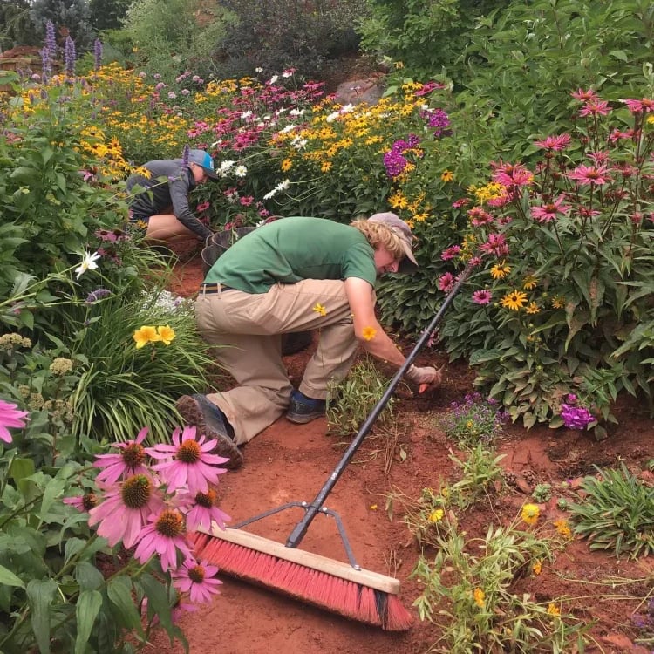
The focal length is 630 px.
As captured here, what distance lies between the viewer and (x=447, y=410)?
325cm

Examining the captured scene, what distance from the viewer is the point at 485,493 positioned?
8.50 ft

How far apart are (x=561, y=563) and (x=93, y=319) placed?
1.97 metres

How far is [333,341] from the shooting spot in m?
3.36

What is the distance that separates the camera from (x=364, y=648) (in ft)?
6.77

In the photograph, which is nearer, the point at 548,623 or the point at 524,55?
the point at 548,623

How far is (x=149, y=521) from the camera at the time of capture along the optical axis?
4.00 feet

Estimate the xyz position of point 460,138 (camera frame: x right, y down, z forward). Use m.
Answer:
(0.78, -1.10, 3.67)

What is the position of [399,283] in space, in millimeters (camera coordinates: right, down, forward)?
(463, -275, 4012)

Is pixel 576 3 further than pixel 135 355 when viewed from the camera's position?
Yes

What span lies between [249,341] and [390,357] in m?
0.81

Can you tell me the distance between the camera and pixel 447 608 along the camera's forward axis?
2.13 metres

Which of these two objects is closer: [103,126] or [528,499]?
[528,499]

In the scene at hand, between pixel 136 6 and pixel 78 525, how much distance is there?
13499 millimetres

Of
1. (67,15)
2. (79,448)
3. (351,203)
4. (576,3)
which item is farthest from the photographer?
(67,15)

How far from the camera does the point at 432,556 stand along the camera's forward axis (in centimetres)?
240

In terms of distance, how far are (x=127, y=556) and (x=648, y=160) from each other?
8.98ft

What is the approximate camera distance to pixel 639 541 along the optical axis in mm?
2170

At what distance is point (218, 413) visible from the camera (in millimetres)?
3102

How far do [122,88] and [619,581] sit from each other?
674cm

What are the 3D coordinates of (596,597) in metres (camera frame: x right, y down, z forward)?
(0.88, 0.88, 2.05)

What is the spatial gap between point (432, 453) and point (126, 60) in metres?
9.78

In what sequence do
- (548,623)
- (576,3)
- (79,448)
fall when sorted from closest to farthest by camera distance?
(548,623)
(79,448)
(576,3)
